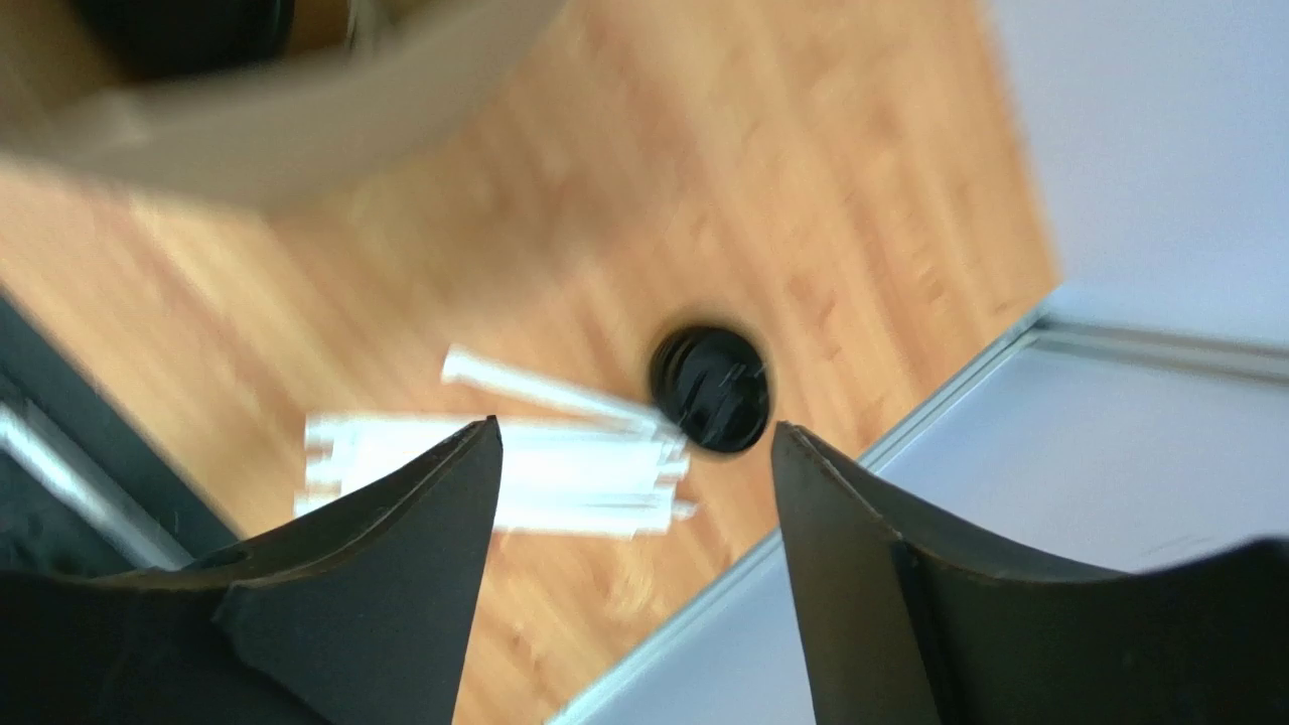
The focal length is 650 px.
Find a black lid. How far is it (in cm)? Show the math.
Pixel: (708, 391)
Edges: (665, 336), (762, 433)
Apparent size = √((762 - 665)² + (433 - 336)²) = 137 px
Real size ≈ 9.9 cm
Distance = focal length · real size / apparent size = 650 · 9.9 / 137 = 47.0 cm
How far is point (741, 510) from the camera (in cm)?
55.0
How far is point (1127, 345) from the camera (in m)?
0.624
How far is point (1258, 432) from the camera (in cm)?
50.8
